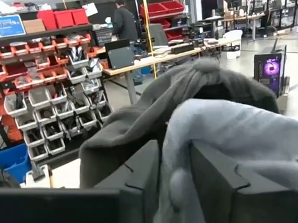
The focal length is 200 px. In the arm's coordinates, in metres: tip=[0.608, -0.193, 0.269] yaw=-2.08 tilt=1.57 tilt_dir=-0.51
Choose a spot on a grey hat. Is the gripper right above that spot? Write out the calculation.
Grey hat: at (233, 132)
Spot straight below the gripper: (172, 146)
Gap right in the picture ≈ 0.030 m
Gap up in the picture ≈ -0.010 m (measured parallel to the ground, though from here the point appears above the landing spot)
Picture right, in the arm's axes = (cos(yaw), sin(yaw)) = (cos(-2.08), sin(-2.08)) = (-0.487, -0.873)
Picture up, in the arm's axes = (-sin(yaw), cos(yaw)) = (0.873, -0.487)
Move = gap right × picture right + gap up × picture up = 0.030 × (-0.487, -0.873) + (-0.010) × (0.873, -0.487) = (-0.023, -0.021) m
New position = tip + move = (0.608, -0.193) + (-0.023, -0.021) = (0.585, -0.214) m
Distance to move = √((-0.023)² + (-0.021)²) = 0.031 m
Lined up (within 0.02 m)? 0.031 ≥ 0.02, so no
